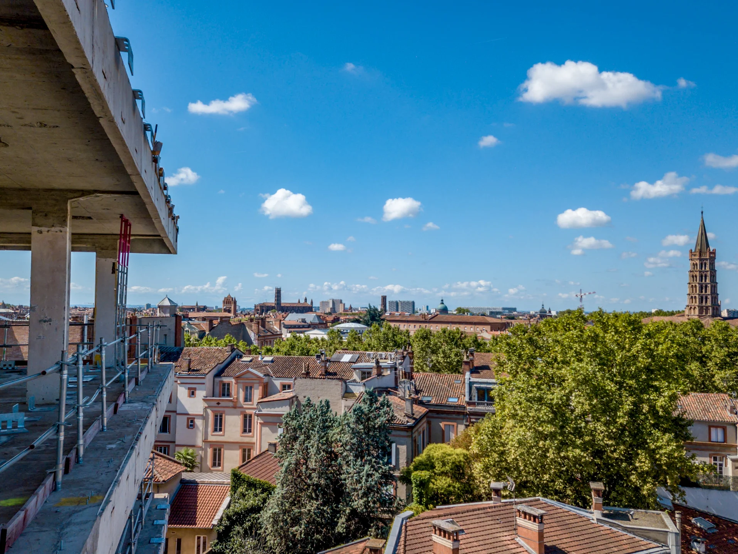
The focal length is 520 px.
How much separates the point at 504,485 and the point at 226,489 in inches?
495

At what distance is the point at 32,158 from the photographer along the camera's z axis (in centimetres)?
590

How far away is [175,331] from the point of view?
60.4 ft

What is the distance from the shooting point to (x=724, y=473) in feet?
84.2

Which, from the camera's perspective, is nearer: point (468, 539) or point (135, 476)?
point (135, 476)

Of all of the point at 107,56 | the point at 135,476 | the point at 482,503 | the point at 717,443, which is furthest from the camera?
the point at 717,443

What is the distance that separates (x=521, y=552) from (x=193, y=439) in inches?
870

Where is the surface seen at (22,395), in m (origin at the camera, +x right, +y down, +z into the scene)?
(-5.24, 1.79, 7.74)

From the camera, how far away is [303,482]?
18201 millimetres

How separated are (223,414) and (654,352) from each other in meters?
21.6

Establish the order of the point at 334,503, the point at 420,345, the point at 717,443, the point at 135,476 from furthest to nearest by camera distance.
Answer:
the point at 420,345 > the point at 717,443 > the point at 334,503 > the point at 135,476

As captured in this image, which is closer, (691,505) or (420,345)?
(691,505)

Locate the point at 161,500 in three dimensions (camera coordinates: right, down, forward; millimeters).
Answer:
(-4396, 4730, 10947)

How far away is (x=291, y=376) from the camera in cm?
3121

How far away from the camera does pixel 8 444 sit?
4.78 metres

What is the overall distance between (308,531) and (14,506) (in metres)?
15.9

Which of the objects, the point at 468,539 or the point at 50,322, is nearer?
the point at 50,322

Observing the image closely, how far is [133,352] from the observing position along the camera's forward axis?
49.4 feet

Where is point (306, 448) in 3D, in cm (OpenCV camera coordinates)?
(-225, 610, 1856)

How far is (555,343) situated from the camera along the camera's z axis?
20286mm

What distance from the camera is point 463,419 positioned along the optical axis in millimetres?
27025

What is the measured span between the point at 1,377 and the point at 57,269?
3625mm

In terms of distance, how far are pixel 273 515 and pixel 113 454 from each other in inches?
583
